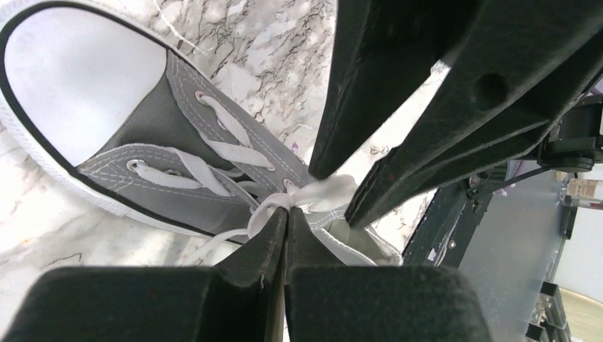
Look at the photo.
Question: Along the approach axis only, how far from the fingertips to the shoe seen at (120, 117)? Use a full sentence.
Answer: Only counting the approach direction, the shoe seen at (120, 117) is forward of the fingertip plane by 2.5 centimeters.

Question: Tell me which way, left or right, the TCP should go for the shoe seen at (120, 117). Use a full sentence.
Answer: The shoe seen at (120, 117) lies to the gripper's left.

